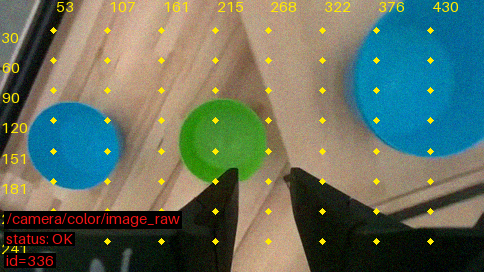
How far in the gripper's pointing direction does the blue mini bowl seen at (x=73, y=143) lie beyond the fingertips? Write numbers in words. twenty-two centimetres
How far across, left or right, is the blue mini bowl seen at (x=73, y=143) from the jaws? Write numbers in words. left by twenty-five centimetres
